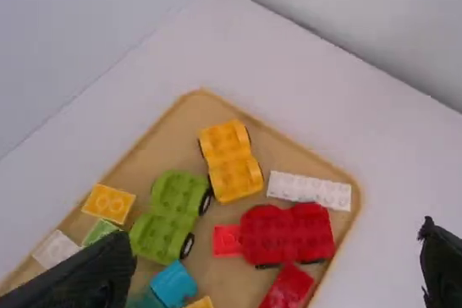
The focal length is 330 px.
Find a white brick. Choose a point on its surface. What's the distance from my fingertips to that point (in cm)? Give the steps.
Where the fingertips would meet: pixel (277, 245), depth ≈ 9.5 cm
White brick: pixel (310, 190), depth ≈ 38.1 cm
Forward = object depth - fingertip depth = 38.1 - 9.5 = 28.6 cm
Right of the fingertips ≈ 3.9 cm
Down from the fingertips ≈ 4.0 cm
Distance = sqrt(forward^2 + right^2 + down^2) = sqrt(28.6^2 + 3.9^2 + 4.0^2) = 29.1 cm
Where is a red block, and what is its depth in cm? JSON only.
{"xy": [283, 294], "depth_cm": 31.8}
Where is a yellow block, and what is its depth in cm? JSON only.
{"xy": [107, 202], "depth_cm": 35.1}
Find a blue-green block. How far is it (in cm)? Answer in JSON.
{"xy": [173, 284], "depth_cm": 31.0}
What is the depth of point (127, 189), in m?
0.38
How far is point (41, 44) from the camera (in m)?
0.37
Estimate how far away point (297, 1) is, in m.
0.52
